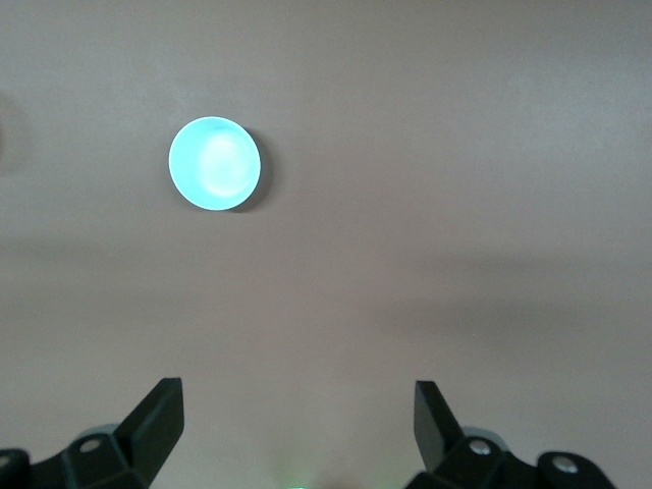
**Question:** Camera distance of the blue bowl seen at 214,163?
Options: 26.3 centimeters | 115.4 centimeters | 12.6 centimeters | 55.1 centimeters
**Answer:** 55.1 centimeters

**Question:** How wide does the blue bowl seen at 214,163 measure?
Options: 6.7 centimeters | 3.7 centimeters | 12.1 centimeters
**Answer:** 12.1 centimeters

